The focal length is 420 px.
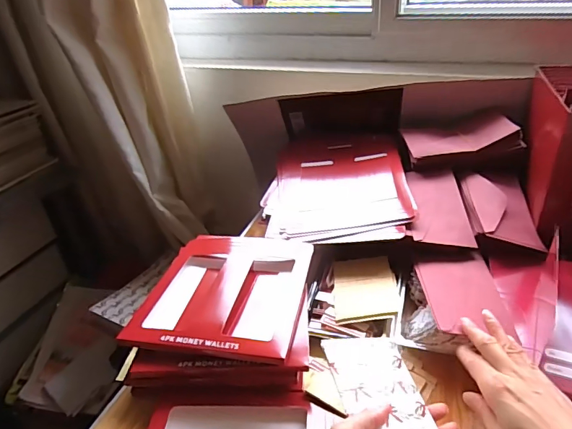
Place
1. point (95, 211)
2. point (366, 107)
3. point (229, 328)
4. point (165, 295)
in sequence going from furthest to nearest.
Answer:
1. point (95, 211)
2. point (366, 107)
3. point (165, 295)
4. point (229, 328)

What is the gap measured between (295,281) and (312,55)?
22.54 inches

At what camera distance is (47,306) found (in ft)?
3.818

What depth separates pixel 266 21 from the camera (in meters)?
0.934

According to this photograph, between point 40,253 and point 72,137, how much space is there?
0.310 meters

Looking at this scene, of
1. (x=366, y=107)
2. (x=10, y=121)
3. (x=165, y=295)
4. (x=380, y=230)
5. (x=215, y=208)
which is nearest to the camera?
(x=165, y=295)

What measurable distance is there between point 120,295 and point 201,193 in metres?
0.307

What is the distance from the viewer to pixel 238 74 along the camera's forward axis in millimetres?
945

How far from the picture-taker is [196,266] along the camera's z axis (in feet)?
1.988

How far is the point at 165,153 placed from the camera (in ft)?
3.233

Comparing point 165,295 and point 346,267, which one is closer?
point 165,295

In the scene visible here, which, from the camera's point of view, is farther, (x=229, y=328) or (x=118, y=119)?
(x=118, y=119)

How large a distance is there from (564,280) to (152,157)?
82.5cm

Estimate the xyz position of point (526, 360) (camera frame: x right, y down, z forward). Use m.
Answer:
(0.231, 0.141, 0.390)

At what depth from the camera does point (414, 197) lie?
0.655 m

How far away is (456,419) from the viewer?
43.5 centimetres

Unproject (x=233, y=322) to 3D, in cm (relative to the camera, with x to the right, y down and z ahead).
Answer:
(-6.1, 12.6, 49.1)

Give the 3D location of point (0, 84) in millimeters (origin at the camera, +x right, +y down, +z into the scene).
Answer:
(-710, -325, 1080)

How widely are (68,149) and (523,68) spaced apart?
107.3cm

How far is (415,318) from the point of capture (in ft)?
1.729

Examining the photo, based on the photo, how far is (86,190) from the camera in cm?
119.2

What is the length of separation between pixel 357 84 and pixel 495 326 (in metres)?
0.593
